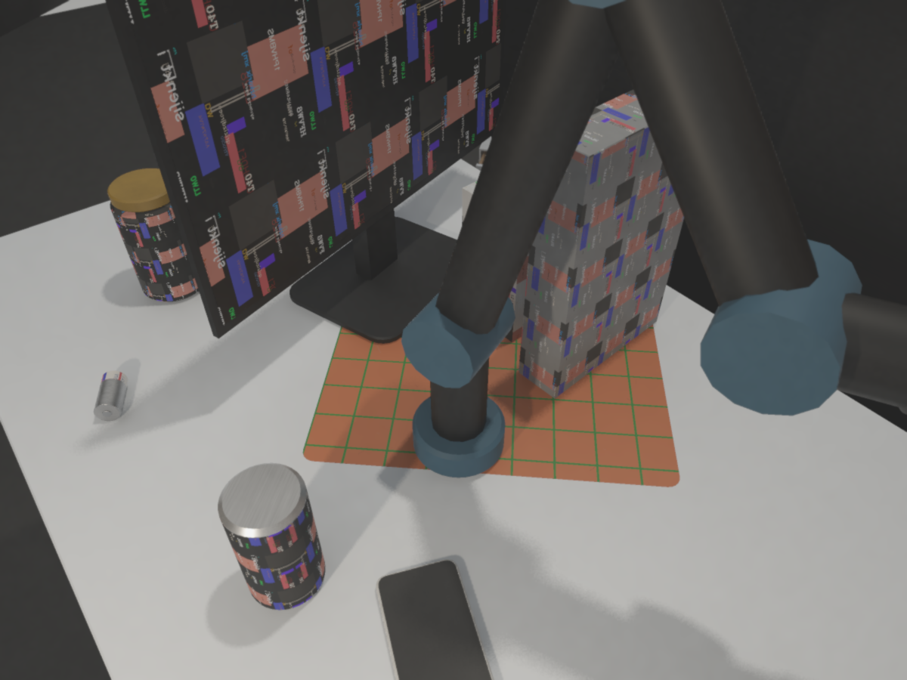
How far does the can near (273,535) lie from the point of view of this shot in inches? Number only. 20.1
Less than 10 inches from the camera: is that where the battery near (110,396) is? No
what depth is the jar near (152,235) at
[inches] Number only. 31.8
